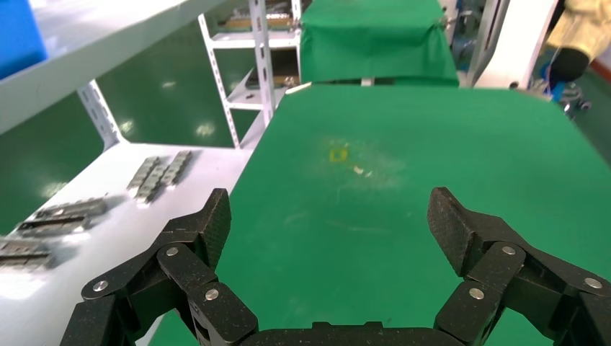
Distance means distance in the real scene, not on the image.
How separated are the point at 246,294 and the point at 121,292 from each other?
0.296 metres

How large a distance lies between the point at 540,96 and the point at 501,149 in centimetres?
24.6

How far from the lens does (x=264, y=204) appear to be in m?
0.477

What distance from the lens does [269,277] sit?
0.383m

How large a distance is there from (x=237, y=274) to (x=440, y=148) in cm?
40.9

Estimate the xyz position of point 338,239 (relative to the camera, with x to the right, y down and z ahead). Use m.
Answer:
(0.043, 0.084, 0.422)

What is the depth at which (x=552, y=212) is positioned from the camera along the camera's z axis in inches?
17.28

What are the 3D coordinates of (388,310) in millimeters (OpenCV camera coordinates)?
(91, 148, 345)

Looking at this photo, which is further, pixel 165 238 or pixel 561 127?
pixel 561 127

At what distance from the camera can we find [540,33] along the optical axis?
1.509 meters

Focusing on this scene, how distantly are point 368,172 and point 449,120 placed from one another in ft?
0.780

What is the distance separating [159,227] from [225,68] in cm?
264.0

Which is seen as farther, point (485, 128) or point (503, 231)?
point (485, 128)

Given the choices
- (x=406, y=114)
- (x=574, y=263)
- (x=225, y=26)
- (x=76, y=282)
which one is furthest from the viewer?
(x=225, y=26)

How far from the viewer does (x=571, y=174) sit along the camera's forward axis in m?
0.493

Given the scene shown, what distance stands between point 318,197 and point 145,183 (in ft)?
1.372

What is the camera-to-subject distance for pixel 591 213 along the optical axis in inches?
17.08

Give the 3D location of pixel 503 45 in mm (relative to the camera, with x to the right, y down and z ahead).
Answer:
(996, -664, 1571)

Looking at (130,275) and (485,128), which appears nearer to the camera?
(130,275)

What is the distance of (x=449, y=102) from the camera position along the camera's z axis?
0.679 metres

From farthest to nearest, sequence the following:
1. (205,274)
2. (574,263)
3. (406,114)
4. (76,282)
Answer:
(406,114)
(76,282)
(574,263)
(205,274)

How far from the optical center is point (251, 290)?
372 millimetres

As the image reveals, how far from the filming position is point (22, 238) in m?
0.566
